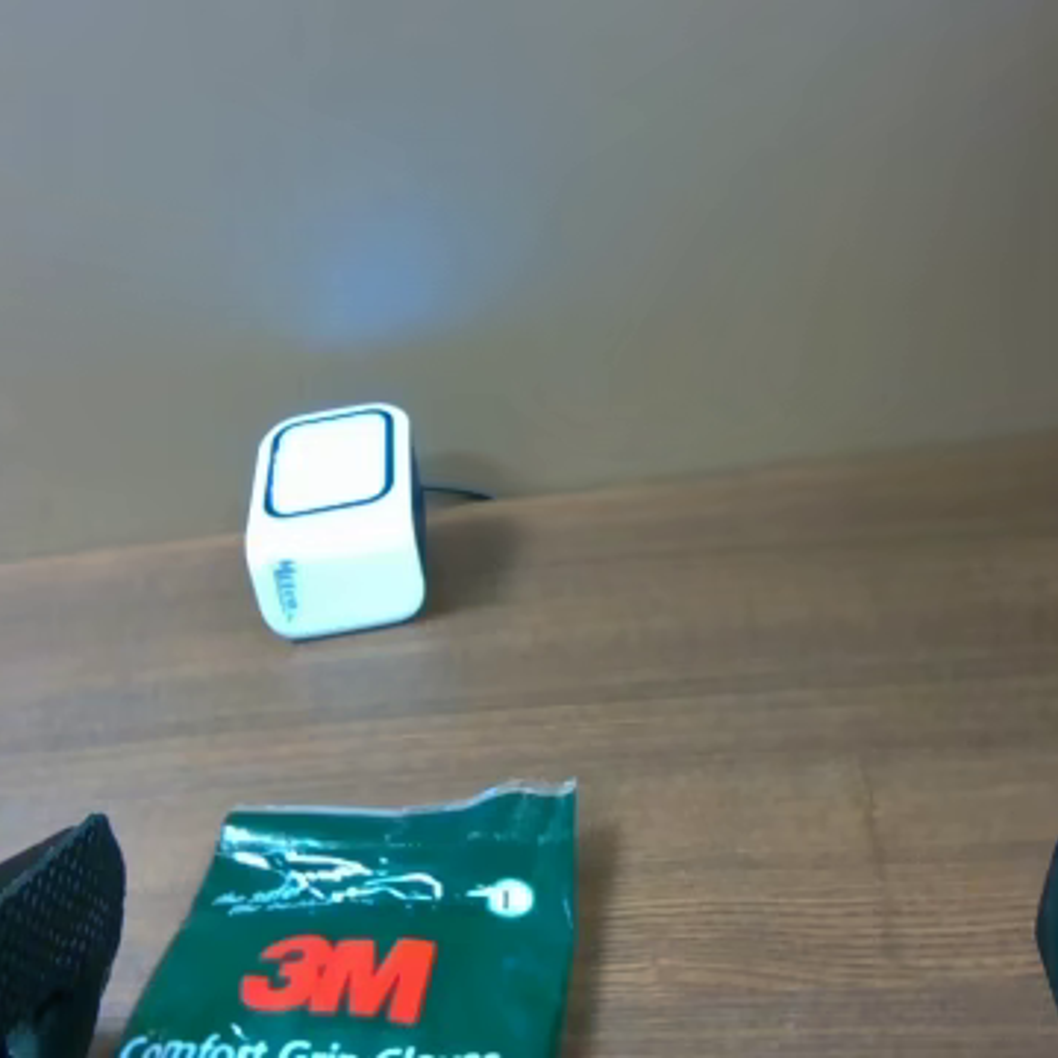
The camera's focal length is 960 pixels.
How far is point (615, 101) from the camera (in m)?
0.53
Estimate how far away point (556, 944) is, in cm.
29.9
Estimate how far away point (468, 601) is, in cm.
52.8
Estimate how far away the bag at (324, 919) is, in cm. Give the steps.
Real span ≈ 13.2 cm
Endpoints: (186, 919), (571, 919)
Apparent span = 571 - 186 = 385 px
Depth = focal length * real span / apparent span = 960 * 13.2 / 385 = 32.9 cm
